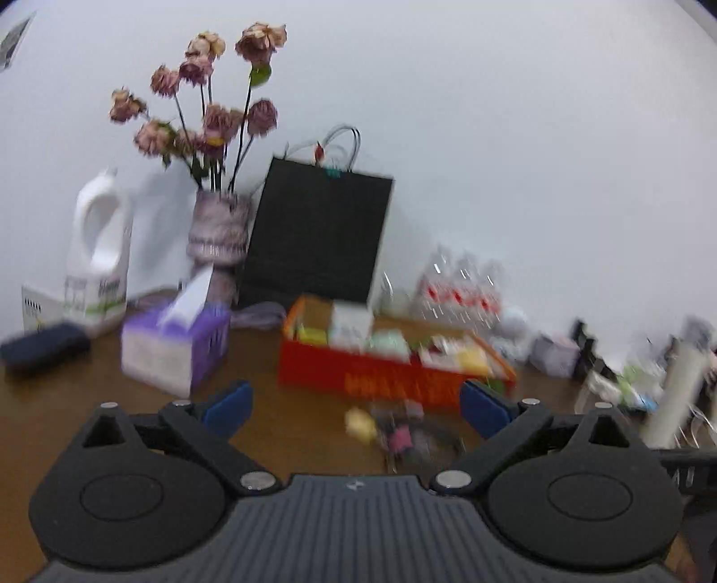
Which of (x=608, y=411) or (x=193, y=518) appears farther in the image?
(x=608, y=411)

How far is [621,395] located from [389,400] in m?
0.572

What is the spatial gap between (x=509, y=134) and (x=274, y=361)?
2.318 feet

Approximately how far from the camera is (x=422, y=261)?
729 millimetres

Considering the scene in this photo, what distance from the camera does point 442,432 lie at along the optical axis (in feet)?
1.170

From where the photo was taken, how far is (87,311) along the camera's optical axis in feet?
1.165

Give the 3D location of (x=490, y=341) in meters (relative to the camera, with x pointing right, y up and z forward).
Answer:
(0.307, -0.094, 0.727)

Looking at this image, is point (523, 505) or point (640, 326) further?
point (640, 326)

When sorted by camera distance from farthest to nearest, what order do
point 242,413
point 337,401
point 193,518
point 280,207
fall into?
point 280,207, point 337,401, point 242,413, point 193,518

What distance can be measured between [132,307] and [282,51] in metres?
0.667

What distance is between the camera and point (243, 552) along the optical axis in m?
0.039

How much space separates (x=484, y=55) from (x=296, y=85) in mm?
469

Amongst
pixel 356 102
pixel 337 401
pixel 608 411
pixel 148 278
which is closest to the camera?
pixel 608 411

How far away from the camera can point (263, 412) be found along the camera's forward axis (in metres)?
0.340

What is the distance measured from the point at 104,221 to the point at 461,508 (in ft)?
1.747

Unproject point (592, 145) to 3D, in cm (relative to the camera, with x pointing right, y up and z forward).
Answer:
(62.6, 41.2, 65.5)

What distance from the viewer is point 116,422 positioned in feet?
0.230

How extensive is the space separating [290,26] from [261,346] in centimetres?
76.1

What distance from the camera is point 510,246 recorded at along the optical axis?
28.24 inches

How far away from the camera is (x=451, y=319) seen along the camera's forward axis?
2.307 feet

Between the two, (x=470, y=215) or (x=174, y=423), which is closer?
(x=174, y=423)

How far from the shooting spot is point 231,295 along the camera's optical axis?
658mm

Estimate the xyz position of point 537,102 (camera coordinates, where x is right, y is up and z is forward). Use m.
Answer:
(0.452, 0.496, 0.641)
